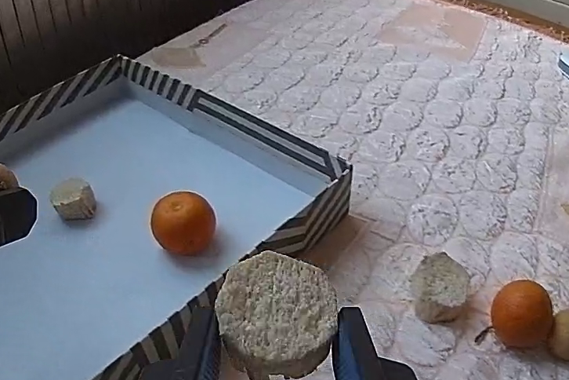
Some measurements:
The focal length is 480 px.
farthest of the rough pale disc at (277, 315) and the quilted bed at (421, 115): quilted bed
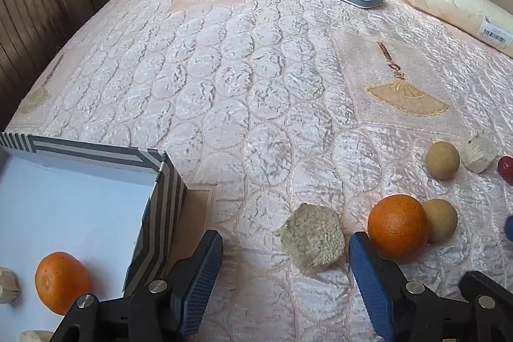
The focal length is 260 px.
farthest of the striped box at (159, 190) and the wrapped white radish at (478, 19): wrapped white radish
